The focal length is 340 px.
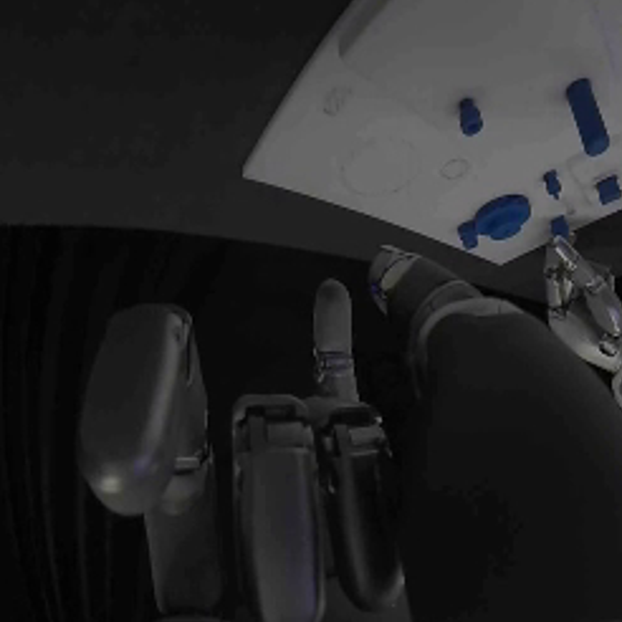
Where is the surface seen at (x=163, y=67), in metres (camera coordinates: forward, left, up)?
(0.164, 0.084, 0.103)

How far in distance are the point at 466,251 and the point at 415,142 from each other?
234 millimetres

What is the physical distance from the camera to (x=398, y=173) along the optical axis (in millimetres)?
256

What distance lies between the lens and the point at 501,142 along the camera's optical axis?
0.204 meters

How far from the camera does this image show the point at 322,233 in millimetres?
348

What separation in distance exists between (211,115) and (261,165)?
4.9 cm

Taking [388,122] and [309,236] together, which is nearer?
[388,122]

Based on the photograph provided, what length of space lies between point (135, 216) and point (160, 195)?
1.30 inches

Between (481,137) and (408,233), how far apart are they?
164 mm

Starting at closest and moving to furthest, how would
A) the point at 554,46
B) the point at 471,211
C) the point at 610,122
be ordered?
the point at 554,46, the point at 610,122, the point at 471,211

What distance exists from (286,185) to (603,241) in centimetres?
48.6

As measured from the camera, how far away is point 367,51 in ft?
0.479

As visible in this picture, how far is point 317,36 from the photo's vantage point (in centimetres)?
16.1

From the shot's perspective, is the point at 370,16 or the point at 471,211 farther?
the point at 471,211

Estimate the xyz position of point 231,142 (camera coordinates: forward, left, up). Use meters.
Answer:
(0.222, 0.056, 0.089)

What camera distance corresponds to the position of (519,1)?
0.113 metres

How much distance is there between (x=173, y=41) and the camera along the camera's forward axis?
0.153 meters

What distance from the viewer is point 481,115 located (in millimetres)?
181

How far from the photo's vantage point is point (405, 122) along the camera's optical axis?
0.208 m

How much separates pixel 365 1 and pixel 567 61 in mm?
114

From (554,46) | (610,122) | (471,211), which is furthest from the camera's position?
(471,211)

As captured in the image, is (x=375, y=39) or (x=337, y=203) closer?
(x=375, y=39)

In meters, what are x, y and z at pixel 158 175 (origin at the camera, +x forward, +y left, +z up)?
(0.236, 0.113, 0.078)
